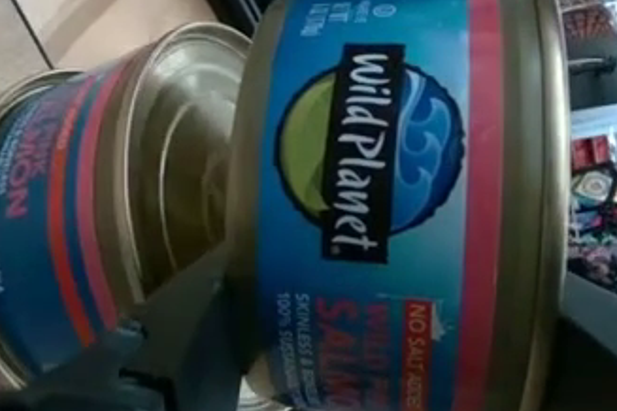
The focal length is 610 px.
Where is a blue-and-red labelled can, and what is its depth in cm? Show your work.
Pixel: (399, 213)
Edge pixels: (229, 201), (567, 211)
Apparent size = √((567 - 229)² + (211 - 201)²) = 338 px
True size ≈ 4.5 cm
Depth = focal length × true size / apparent size = 610 × 4.5 / 338 = 8.1 cm
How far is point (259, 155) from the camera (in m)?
0.087
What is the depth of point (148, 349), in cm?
6.8
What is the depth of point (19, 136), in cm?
12.7
